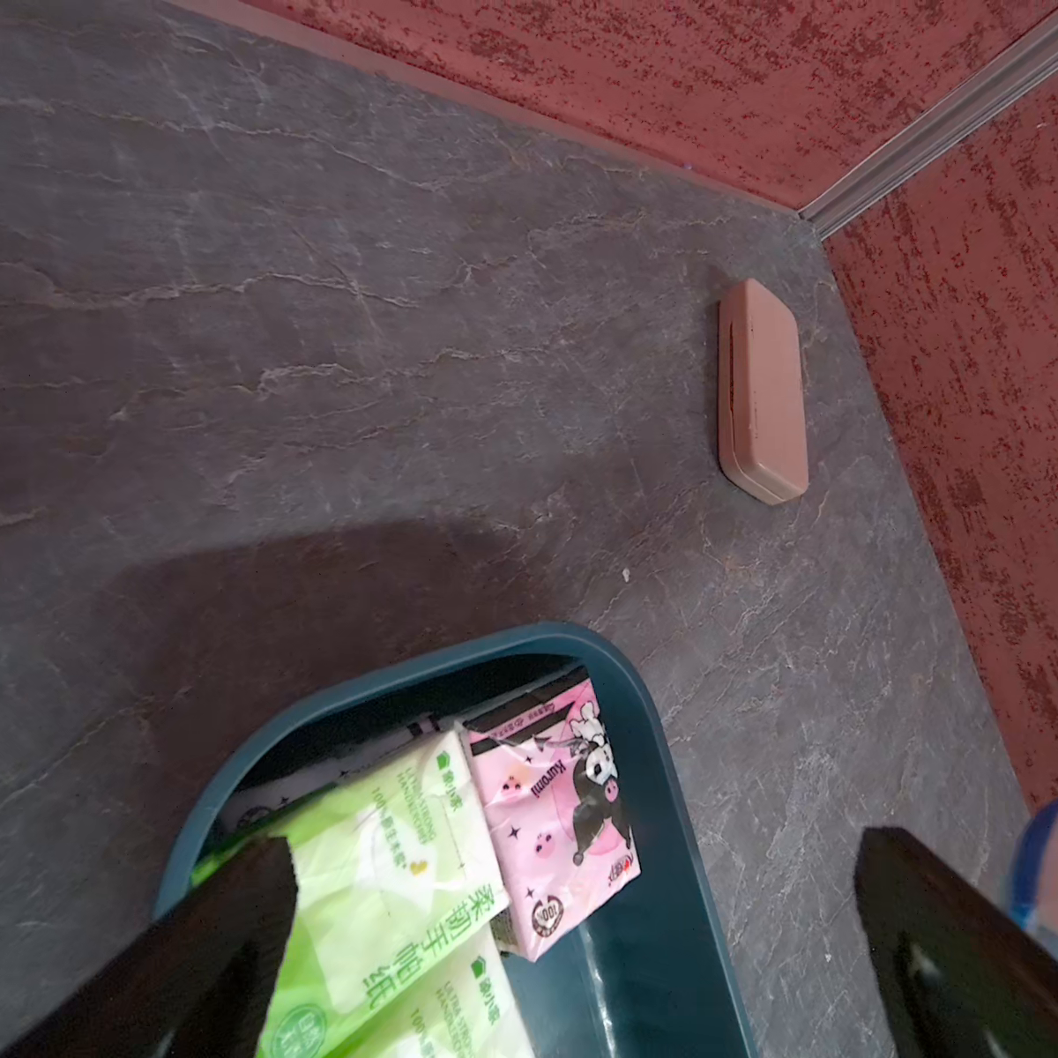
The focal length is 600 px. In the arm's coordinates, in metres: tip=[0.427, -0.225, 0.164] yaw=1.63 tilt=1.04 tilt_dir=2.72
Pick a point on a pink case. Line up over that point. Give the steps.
Pink case: at (761, 395)
Where the gripper would land: (369, 836)
Gap right in the image: about 0.259 m
Gap up in the image: about 0.255 m
Image right, in the arm's axes = (cos(yaw), sin(yaw)) = (cos(1.63), sin(1.63)) = (-0.059, 0.998)
Image up, in the arm's axes = (-sin(yaw), cos(yaw)) = (-0.998, -0.059)
Move = gap right * image right + gap up * image up = 0.259 * (-0.059, 0.998) + 0.255 * (-0.998, -0.059) = (-0.270, 0.243) m
Goal = tip + move = (0.427, -0.225) + (-0.270, 0.243) = (0.157, 0.018) m
Distance to move = sqrt((-0.270)^2 + 0.243^2) = 0.363 m
Lined up to begin with (within 0.02 m)? 0.363 >= 0.02, so no
